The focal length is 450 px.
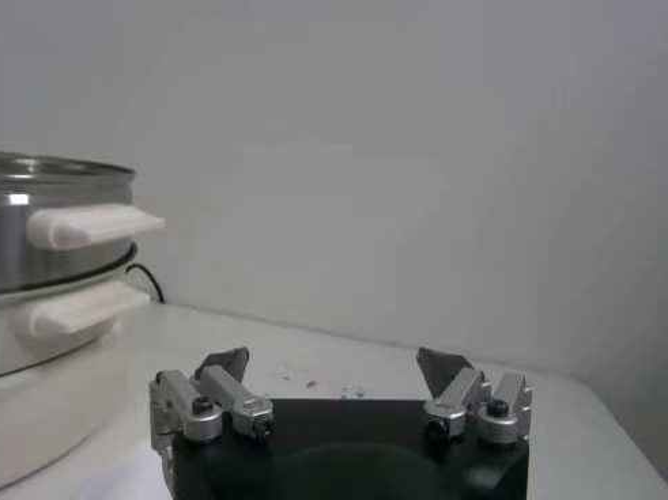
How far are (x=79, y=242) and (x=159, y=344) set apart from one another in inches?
12.41

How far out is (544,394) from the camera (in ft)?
1.814

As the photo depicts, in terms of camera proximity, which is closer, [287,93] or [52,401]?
[52,401]

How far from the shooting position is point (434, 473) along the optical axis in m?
0.129

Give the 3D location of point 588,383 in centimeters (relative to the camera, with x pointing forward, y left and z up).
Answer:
(59.5, -32.9, -17.4)

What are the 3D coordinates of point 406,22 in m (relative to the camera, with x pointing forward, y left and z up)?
(0.564, -0.088, 0.282)

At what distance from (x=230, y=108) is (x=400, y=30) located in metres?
0.250

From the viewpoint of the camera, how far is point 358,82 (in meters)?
0.595

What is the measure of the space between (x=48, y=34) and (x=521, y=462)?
0.818 m

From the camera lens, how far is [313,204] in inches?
24.63

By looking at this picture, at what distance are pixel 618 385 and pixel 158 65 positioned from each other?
2.493 feet

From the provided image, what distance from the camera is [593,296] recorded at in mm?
572

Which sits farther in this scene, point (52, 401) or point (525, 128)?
point (525, 128)

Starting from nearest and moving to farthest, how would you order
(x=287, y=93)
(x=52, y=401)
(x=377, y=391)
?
(x=52, y=401) < (x=377, y=391) < (x=287, y=93)

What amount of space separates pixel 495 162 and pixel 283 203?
282 millimetres

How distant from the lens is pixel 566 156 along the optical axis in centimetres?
54.7

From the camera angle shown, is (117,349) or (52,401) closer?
(52,401)

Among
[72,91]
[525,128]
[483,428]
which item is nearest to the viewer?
[483,428]

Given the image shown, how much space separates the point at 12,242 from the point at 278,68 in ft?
1.435

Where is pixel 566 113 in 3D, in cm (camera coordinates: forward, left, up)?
(53.9, -27.1, 16.0)

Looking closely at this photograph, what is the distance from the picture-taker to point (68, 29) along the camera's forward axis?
65.6 centimetres

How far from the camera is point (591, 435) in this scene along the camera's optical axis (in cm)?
47.5

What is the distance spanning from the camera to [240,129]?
636mm
